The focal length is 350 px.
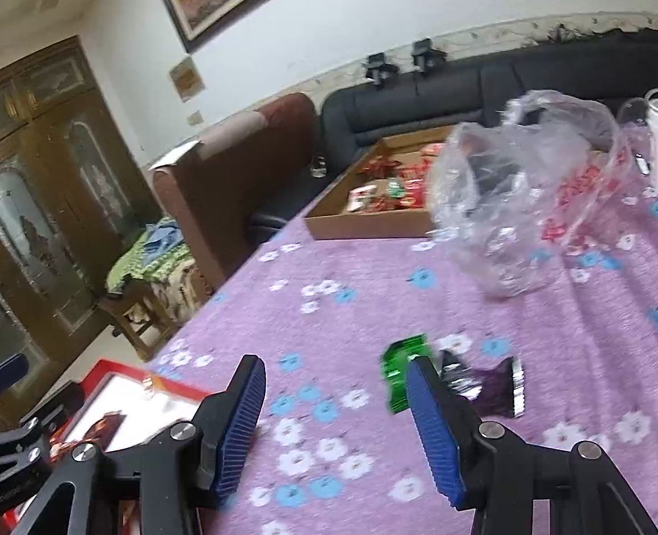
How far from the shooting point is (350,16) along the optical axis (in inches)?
56.12

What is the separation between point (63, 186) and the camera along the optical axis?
2355 millimetres

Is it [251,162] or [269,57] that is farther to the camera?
[269,57]

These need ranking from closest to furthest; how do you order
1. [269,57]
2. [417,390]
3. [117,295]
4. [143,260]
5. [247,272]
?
1. [417,390]
2. [247,272]
3. [117,295]
4. [269,57]
5. [143,260]

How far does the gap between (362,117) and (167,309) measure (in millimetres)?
1500

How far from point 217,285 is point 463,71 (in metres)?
1.42

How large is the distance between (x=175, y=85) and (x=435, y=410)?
111.56 inches

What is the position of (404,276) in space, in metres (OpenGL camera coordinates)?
(0.076, -0.009, -0.350)

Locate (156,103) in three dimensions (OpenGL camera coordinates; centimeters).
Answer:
(-143.4, 136.5, -243.6)

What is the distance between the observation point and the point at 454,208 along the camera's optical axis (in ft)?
0.96

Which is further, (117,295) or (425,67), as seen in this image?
(117,295)

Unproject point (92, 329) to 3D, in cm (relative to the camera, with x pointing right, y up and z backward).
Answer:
(-210.5, -54.1, -257.0)

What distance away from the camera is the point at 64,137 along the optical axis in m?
2.31

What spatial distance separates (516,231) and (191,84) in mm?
2559

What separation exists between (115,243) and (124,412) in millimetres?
3072

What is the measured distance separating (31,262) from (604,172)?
3297 mm

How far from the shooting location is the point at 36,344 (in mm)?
2116

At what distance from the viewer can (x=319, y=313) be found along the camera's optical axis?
356mm

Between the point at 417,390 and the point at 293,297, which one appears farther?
the point at 293,297

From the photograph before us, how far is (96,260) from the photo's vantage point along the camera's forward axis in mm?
2652

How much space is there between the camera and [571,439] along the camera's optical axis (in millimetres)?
153

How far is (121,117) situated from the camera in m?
2.70

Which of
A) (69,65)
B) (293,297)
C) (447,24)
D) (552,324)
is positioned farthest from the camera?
(69,65)
